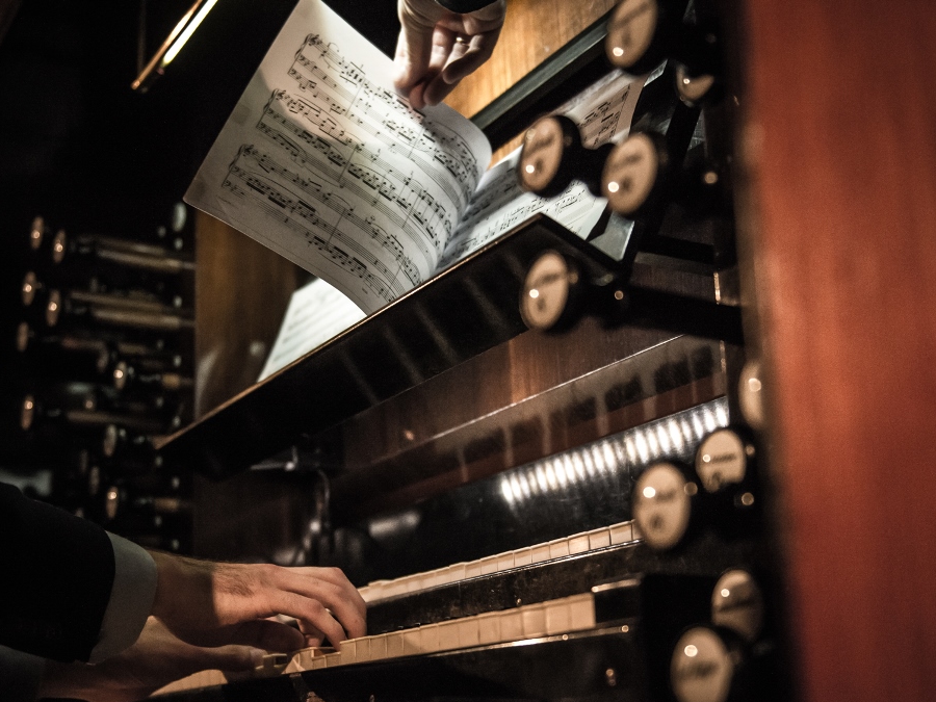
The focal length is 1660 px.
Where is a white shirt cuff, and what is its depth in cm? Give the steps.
Position in the image: (127, 599)
Endpoints: (113, 654), (138, 545)
Apparent size = √((138 - 113)² + (654 - 545)²) = 112 px
True size ≈ 8.5 cm
Distance = focal length × true size / apparent size = 1660 × 8.5 / 112 = 126.0 cm
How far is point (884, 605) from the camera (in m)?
0.92
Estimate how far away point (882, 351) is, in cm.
93.7
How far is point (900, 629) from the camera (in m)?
0.92
